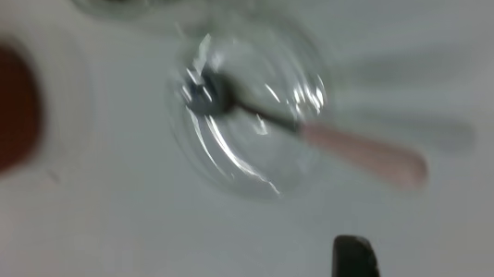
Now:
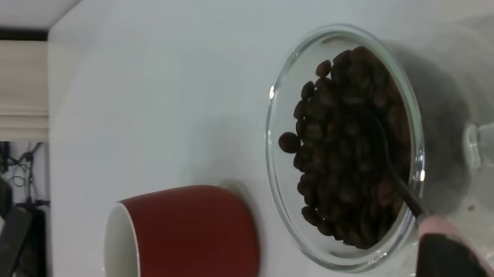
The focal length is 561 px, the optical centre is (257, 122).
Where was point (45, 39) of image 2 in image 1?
out of view
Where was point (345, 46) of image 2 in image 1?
out of view
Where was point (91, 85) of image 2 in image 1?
out of view
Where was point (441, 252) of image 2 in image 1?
on the gripper
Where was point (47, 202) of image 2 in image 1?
out of view
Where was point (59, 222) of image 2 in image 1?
out of view
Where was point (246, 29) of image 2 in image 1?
out of view
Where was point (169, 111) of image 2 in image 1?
out of view
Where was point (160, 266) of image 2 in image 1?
out of view
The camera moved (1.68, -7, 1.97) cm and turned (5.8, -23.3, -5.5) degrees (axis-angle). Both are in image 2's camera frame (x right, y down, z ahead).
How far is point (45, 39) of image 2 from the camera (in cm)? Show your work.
Same point in image 1: out of view, so can't triangulate
Depth by eye ≈ 96.5 cm
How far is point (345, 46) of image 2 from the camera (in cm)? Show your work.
Same point in image 1: out of view, so can't triangulate
Depth by eye ≈ 21.9 cm
